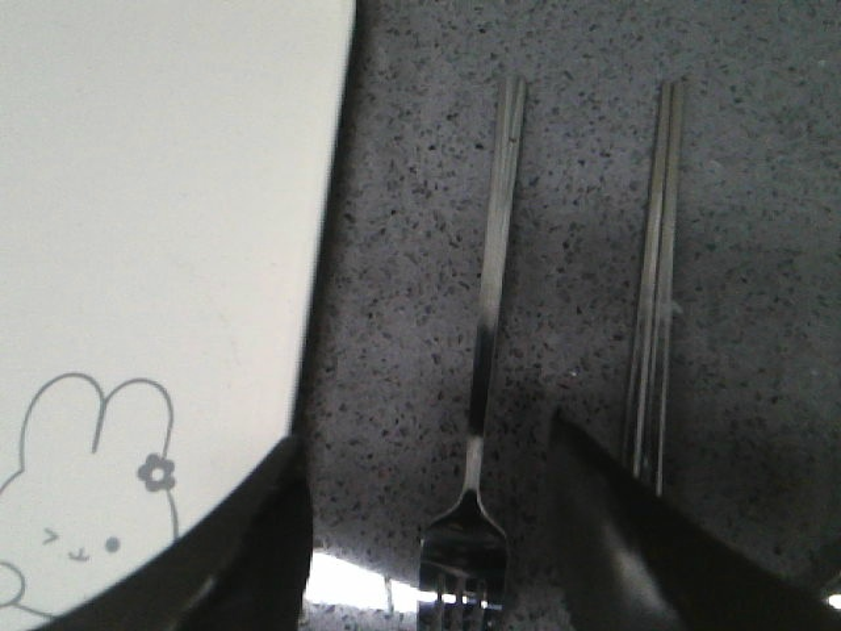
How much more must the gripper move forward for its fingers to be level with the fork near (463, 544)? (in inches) 1.7
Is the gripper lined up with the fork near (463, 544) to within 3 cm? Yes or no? no
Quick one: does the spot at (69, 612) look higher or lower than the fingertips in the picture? lower
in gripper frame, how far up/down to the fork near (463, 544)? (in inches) down by 2.1
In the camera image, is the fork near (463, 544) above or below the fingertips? below
